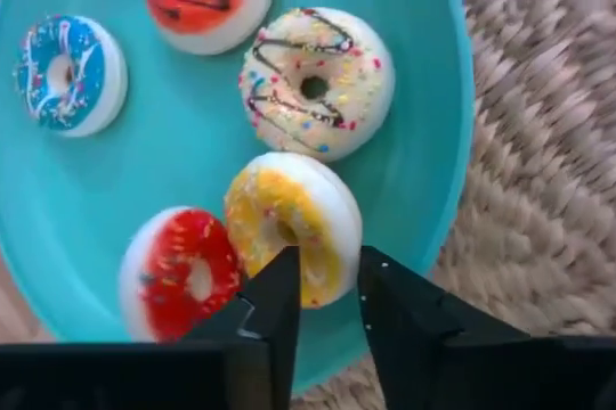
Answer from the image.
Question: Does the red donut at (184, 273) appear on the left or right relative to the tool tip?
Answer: Left

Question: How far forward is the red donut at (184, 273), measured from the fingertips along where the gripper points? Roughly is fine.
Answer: About 0.01 meters

